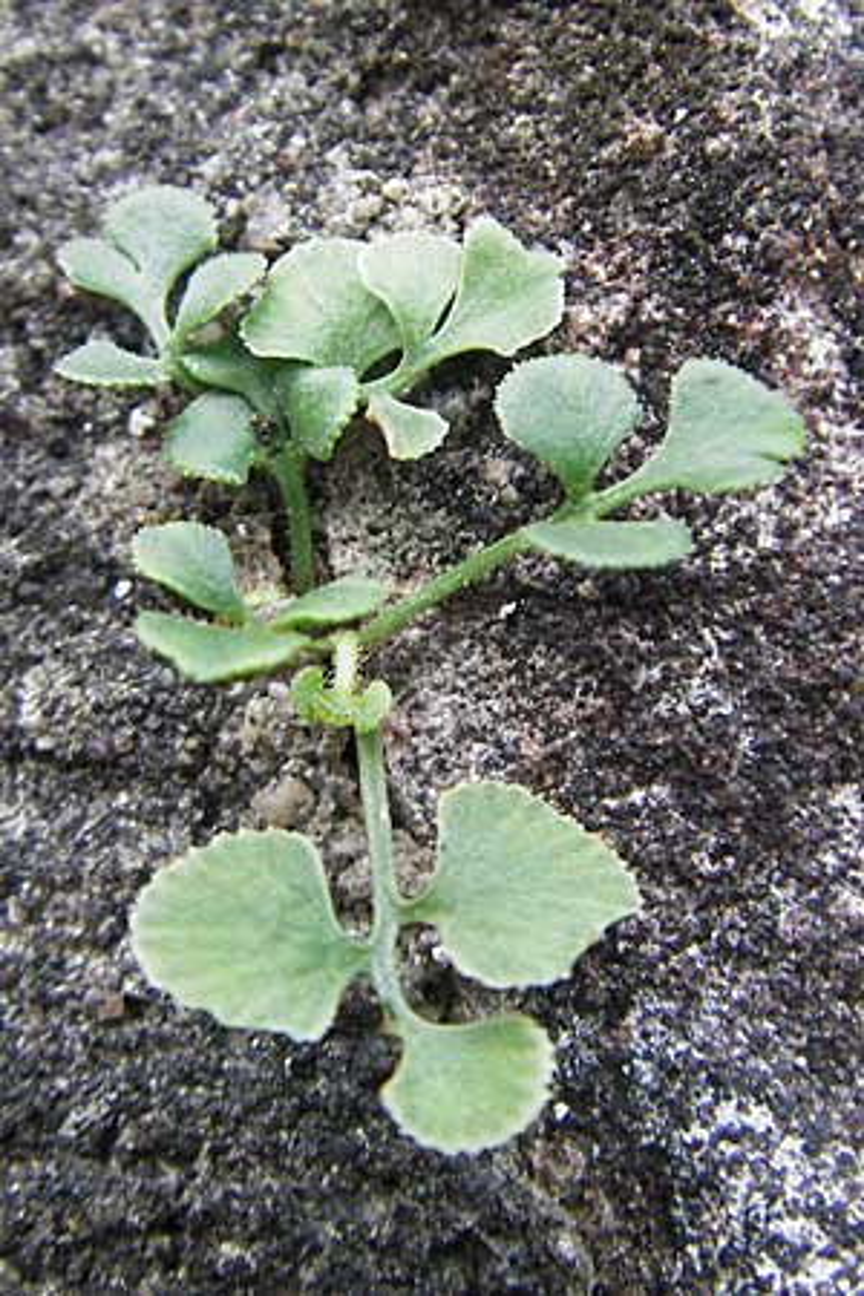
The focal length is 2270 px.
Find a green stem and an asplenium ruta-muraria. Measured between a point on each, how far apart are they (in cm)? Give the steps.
Green stem: at (381, 879), depth: about 8.8 cm
Asplenium ruta-muraria: at (326, 629), depth: about 9.8 cm
Gap across the image: about 1.0 cm
Depth gap = 9.8 - 8.8 = 1.0 cm
Straight-line distance = sqrt(gap across the image^2 + depth gap^2) = sqrt(1.0^2 + 1.0^2) = 1.4 cm
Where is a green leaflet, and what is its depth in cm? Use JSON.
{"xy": [519, 888], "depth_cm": 8.5}
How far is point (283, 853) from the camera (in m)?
0.09
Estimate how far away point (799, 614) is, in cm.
9.8
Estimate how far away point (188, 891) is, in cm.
8.4
